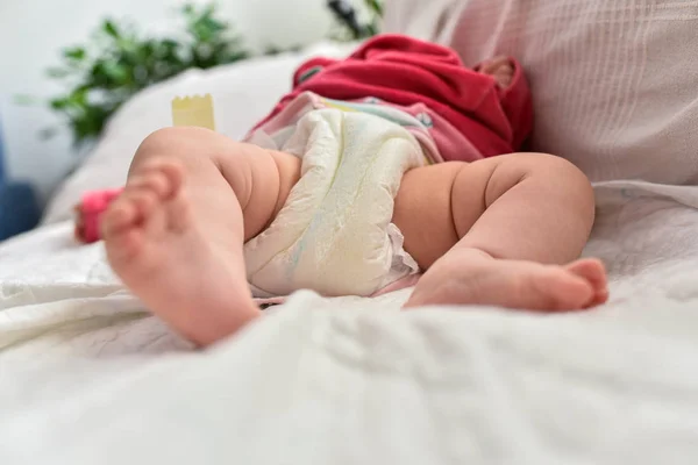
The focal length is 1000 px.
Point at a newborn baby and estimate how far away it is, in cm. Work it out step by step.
Pixel: (349, 164)
Endpoints: (101, 223), (583, 174)
Size in the image = sqrt((583 - 101)^2 + (223 - 174)^2) = 484 px
Real size: about 24.8 cm
Distance from the camera = focal length * real size / size in the image = 1000 * 24.8 / 484 = 51.2 cm
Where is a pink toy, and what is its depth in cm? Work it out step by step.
Pixel: (92, 213)
Endpoints: (79, 241), (105, 190)
Size in the image = sqrt((105 - 79)^2 + (241 - 190)^2) = 57 px
Real size: about 4.1 cm
Distance from the camera = focal length * real size / size in the image = 1000 * 4.1 / 57 = 71.9 cm
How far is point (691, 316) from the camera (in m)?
0.417
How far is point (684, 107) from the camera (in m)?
0.552
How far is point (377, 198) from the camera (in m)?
0.524
